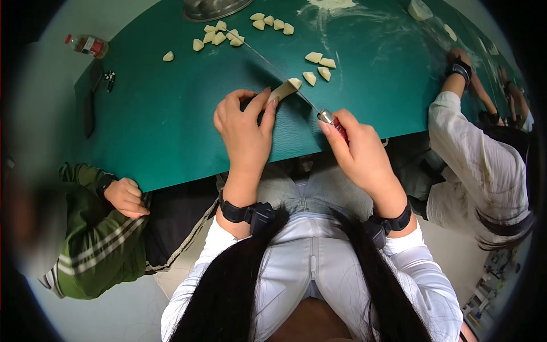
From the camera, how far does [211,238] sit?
1.079ft

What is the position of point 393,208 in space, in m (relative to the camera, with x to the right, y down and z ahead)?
(0.171, 0.052, 0.202)

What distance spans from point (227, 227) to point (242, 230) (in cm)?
2.9

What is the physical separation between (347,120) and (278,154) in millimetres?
135

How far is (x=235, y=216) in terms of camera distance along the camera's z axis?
0.968 ft

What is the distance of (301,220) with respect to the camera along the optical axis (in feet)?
1.160

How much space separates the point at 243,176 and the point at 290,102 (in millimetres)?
152

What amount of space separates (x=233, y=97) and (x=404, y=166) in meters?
0.549

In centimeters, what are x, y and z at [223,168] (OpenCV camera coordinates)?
(-9.2, -0.5, 32.1)

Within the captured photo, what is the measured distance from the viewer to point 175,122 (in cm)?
30.9

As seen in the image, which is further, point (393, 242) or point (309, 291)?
point (393, 242)

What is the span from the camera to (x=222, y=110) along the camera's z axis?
0.838ft

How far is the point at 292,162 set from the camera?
24.98 inches

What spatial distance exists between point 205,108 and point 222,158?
102mm

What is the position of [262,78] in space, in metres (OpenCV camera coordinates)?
(-0.019, -0.166, 0.284)

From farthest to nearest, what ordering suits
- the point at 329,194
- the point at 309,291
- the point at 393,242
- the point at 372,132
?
the point at 329,194
the point at 393,242
the point at 372,132
the point at 309,291

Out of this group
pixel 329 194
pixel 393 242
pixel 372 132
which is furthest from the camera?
pixel 329 194

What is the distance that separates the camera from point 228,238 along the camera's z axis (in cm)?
30.3

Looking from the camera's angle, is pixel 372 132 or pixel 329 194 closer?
pixel 372 132

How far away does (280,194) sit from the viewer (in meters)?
0.453

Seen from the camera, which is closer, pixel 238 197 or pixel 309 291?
pixel 309 291

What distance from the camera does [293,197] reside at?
0.476 m

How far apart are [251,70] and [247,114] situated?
0.357 feet
